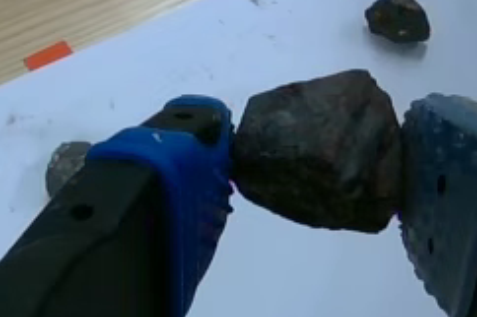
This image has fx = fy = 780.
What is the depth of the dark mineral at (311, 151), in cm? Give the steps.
Actual size ≈ 3.0 cm
Edges: (233, 151), (401, 151)
Size in the image = 401 − 233 = 168 px
Depth = focal length × actual size / size in the image = 780 × 3.0 / 168 = 13.9 cm
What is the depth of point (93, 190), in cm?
10.9
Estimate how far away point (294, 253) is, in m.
0.304
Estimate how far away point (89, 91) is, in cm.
32.5
